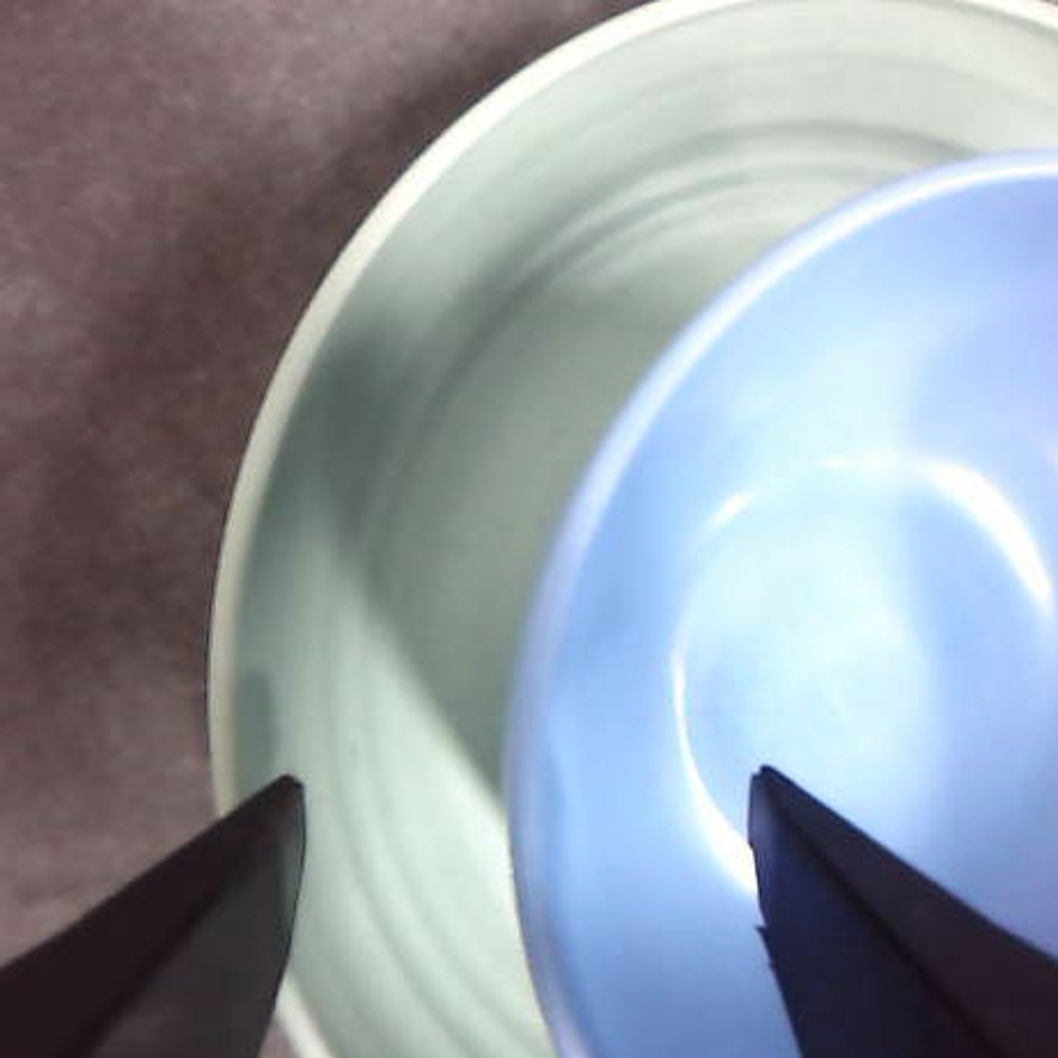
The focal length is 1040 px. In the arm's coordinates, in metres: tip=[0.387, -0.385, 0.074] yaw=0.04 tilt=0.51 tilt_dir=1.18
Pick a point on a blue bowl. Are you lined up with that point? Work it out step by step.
Blue bowl: pixel (905, 545)
Spot straight below the gripper: (539, 802)
Error right in the image ≈ 0.065 m
Error up in the image ≈ 0.034 m
Image right, in the arm's axes = (cos(yaw), sin(yaw)) = (cos(0.04), sin(0.04)) = (0.999, 0.040)
Image up, in the arm's axes = (-sin(yaw), cos(yaw)) = (-0.040, 0.999)
Move = error right × image right + error up × image up = 0.065 × (0.999, 0.040) + 0.034 × (-0.040, 0.999) = (0.064, 0.037) m
Goal = tip + move = (0.387, -0.385) + (0.064, 0.037) = (0.451, -0.348) m
Length of the move = √(0.064² + 0.037²) = 0.074 m
Lined up (within 0.02 m)? 0.074 ≥ 0.02, so no
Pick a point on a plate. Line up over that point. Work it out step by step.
Plate: pixel (476, 338)
Spot straight below the gripper: (539, 802)
Error right in the image ≈ -0.004 m
Error up in the image ≈ 0.062 m
Image right, in the arm's axes = (cos(yaw), sin(yaw)) = (cos(0.04), sin(0.04)) = (0.999, 0.040)
Image up, in the arm's axes = (-sin(yaw), cos(yaw)) = (-0.040, 0.999)
Move = error right × image right + error up × image up = -0.004 × (0.999, 0.040) + 0.062 × (-0.040, 0.999) = (-0.006, 0.062) m
Goal = tip + move = (0.387, -0.385) + (-0.006, 0.062) = (0.381, -0.323) m
Length of the move = √((-0.006)² + 0.062²) = 0.062 m
Lined up already (within 0.02 m)? 0.062 ≥ 0.02, so no
